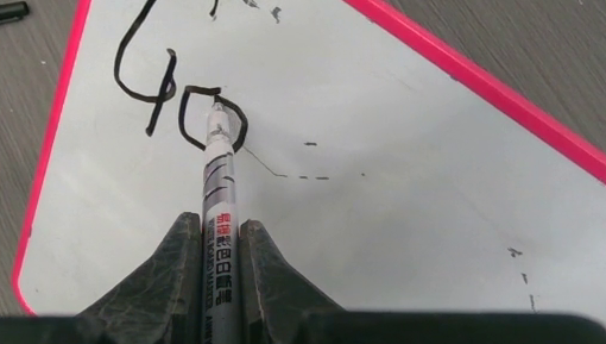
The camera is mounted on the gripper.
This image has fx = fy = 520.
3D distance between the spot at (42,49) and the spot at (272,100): 11 inches
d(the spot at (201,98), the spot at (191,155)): 1 inch
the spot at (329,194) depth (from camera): 8 inches
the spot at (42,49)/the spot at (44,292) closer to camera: the spot at (44,292)
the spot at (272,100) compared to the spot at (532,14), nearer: the spot at (272,100)
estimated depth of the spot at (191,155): 8 inches
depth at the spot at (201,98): 8 inches
